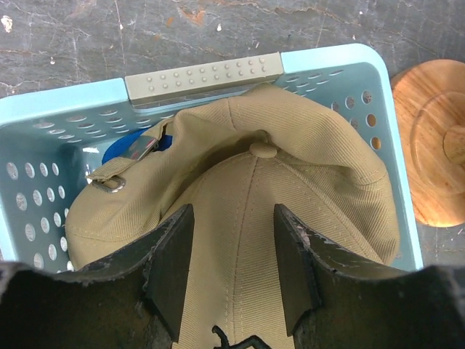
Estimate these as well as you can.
Which half of the frame is the better place to drop a tool that must not touch the part of the blue fabric @ x=112, y=150, right or left?

right

Is the claim 'the wooden stand @ x=429, y=91 is not on the right side of the photo' correct?

no

If the image were cropped to keep only x >= width / 2, would the wooden stand @ x=429, y=91 be cut out?

no

